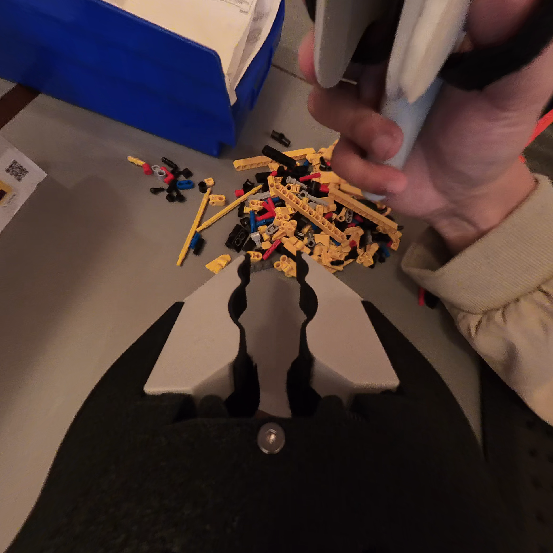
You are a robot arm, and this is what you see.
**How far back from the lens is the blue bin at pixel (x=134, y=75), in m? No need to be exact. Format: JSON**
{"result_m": 0.18}

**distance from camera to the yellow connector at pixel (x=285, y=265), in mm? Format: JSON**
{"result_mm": 215}

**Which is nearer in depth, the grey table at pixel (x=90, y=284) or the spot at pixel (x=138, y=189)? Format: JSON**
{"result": "grey table at pixel (x=90, y=284)"}

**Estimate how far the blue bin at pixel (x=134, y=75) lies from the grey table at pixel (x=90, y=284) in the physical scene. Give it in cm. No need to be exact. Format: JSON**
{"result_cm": 17}

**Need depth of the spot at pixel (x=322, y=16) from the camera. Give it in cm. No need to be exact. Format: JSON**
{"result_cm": 8}

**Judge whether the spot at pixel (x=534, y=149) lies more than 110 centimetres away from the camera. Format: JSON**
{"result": true}

